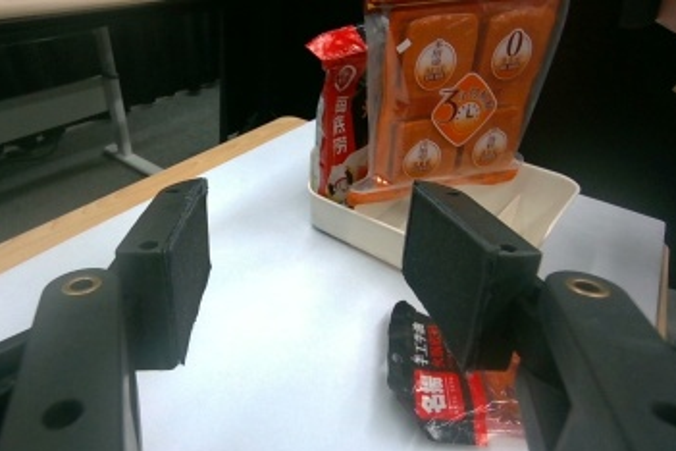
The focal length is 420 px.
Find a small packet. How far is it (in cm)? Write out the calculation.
Position in the image: (339, 159)
Edge pixels: (336, 30), (341, 203)
Span in pixels = √((341 - 336)² + (203 - 30)²) = 173 px
Real span ≈ 16.7 cm
Distance from the camera = focal length × real span / span in pixels = 420 × 16.7 / 173 = 40.5 cm
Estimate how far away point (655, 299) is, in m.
0.40
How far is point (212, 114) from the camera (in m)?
2.45
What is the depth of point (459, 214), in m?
0.09
